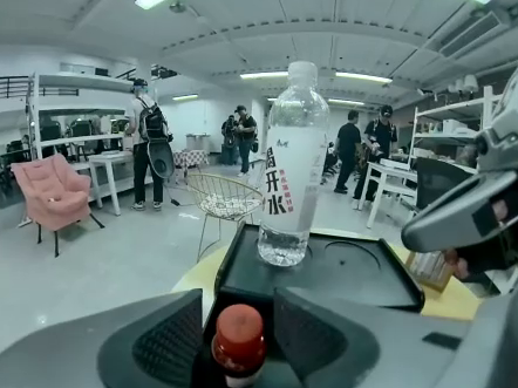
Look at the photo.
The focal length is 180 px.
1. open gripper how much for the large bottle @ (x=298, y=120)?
5.6 centimetres
